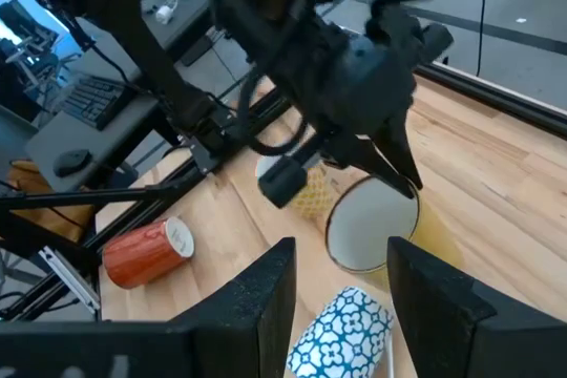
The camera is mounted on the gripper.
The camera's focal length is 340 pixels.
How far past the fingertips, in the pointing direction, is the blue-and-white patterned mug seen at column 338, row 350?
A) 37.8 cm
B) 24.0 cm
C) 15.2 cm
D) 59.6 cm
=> C
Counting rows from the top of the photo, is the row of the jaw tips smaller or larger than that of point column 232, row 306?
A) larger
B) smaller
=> B
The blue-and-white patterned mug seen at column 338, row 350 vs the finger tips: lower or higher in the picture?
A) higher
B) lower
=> B
